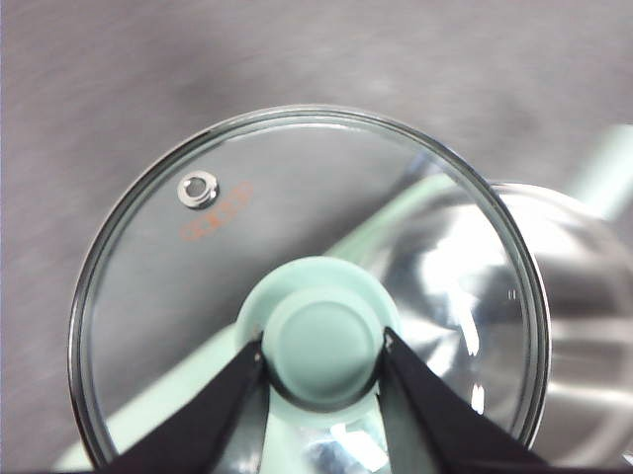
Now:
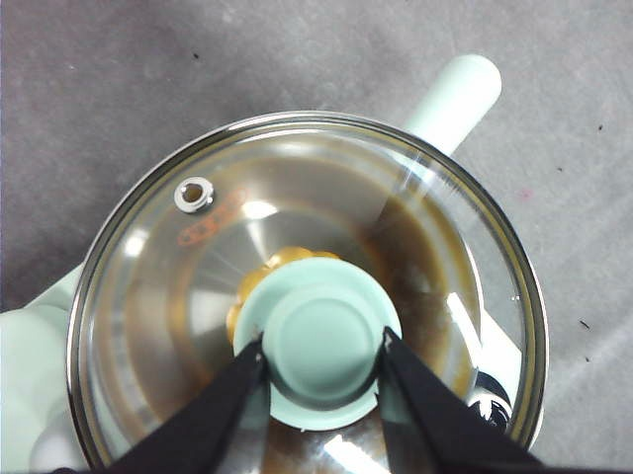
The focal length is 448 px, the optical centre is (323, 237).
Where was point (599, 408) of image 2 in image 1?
out of view
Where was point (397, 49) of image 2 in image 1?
[529, 111]
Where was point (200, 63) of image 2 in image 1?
hidden
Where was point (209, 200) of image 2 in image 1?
moved
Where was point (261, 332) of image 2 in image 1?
moved
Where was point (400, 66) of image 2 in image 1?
[532, 125]
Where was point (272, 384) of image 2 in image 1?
moved
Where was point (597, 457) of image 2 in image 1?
out of view
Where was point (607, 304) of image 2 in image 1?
out of view
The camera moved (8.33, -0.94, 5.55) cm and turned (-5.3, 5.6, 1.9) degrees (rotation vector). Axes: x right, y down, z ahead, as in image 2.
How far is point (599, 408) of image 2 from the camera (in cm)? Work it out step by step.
Same point in image 1: out of view, so can't triangulate
Depth by eye: about 34.4 cm
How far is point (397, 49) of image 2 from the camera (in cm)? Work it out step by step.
Same point in image 1: (529, 111)
Lens distortion: small
With the camera's turn undone = (529, 111) rotated by (5.3, -5.6, -1.9) degrees = (479, 65)
Parallax in x = 479 - 397 = 82 px
Pixels from centre = 479 - 323 = 156 px
Depth = (focal length * move right - pixels from centre * move ahead) / parallax = (448 * 8.33 - 156 * 5.55) / 82 = (3731.84 - 865.8) / 82 = 2866.04 / 82 = 35.0 cm
